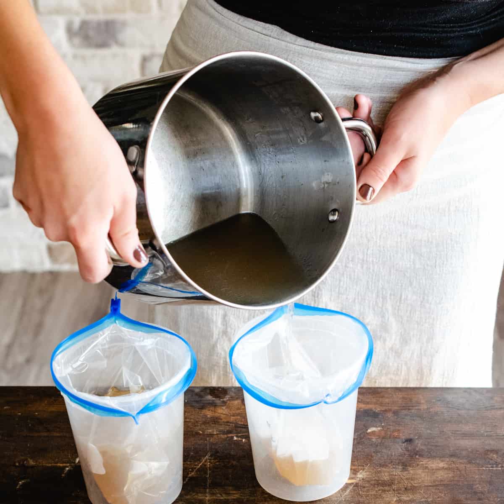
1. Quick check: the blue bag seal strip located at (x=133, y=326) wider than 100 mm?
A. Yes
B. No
A
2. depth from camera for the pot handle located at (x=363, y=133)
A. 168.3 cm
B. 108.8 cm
B
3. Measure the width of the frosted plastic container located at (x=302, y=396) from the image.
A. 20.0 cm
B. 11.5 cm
B
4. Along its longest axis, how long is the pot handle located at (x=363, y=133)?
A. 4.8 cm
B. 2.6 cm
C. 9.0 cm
C
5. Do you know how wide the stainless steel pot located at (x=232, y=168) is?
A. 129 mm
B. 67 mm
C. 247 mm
C
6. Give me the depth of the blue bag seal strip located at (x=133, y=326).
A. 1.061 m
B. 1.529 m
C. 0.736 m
A
